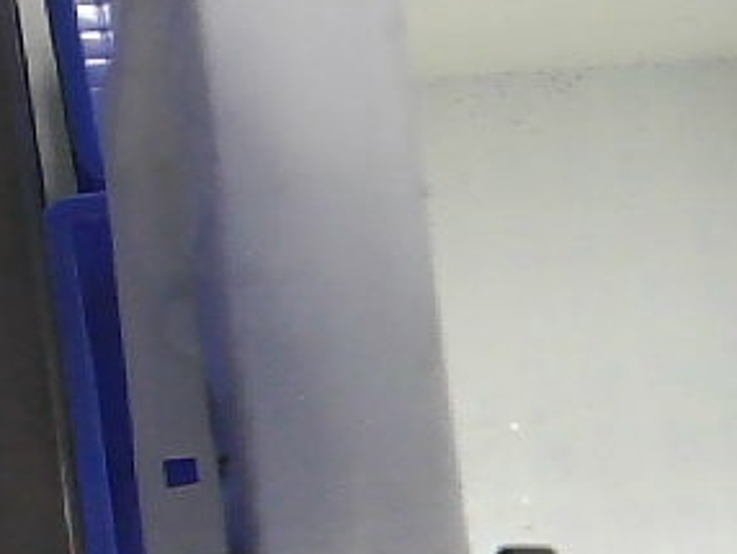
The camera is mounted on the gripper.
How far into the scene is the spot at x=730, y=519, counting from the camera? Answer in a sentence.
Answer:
It's about 30.6 centimetres away.
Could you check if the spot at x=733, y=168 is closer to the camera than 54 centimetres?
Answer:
yep
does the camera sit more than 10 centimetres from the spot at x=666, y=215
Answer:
yep
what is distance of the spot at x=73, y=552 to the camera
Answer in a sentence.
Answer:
I'd estimate 30.8 centimetres.
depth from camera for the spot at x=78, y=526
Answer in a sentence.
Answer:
I'd estimate 31.1 centimetres.
